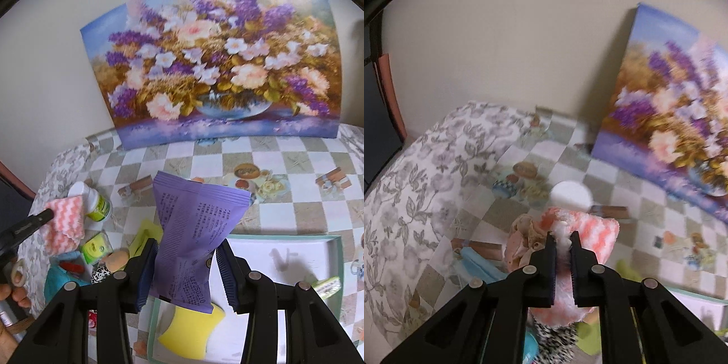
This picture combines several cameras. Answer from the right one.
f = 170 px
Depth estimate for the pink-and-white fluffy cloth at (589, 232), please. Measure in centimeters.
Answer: around 11.9 centimeters
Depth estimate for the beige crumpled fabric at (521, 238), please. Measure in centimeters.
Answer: around 13.3 centimeters
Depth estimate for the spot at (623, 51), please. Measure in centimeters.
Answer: around 28.0 centimeters
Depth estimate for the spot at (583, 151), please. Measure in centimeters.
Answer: around 40.1 centimeters
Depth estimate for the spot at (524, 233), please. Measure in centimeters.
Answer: around 13.4 centimeters
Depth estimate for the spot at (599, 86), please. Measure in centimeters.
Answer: around 37.8 centimeters
